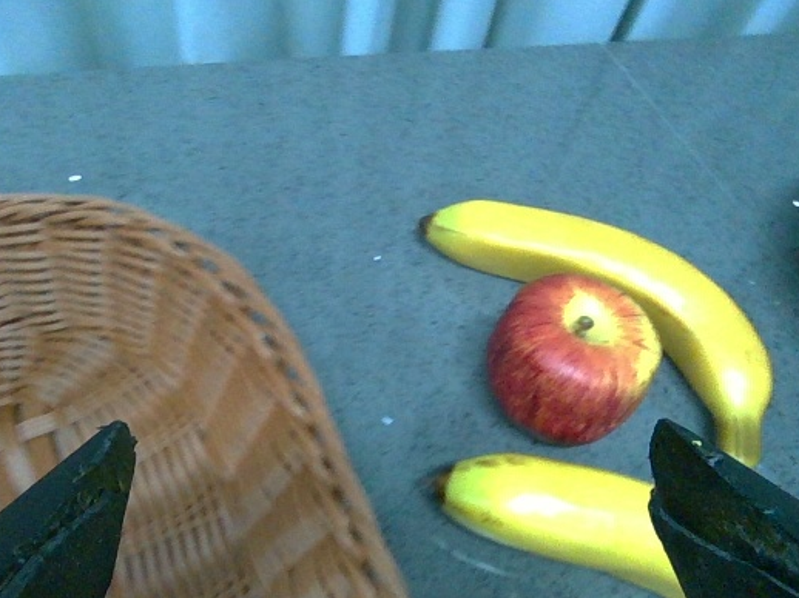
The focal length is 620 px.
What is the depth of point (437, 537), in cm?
25.4
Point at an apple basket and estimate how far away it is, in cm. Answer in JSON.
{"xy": [74, 315], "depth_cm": 27.6}
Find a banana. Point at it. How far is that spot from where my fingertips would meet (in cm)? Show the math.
Where the fingertips would meet: at (380, 431), depth ≈ 10.2 cm
Banana: at (565, 512), depth ≈ 23.0 cm
Forward = object depth - fingertip depth = 23.0 - 10.2 = 12.8 cm
Right of the fingertips ≈ 8.1 cm
Down from the fingertips ≈ 5.8 cm
Straight-line distance = sqrt(forward^2 + right^2 + down^2) = sqrt(12.8^2 + 8.1^2 + 5.8^2) = 16.2 cm
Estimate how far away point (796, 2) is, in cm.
52.9
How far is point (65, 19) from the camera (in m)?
0.41
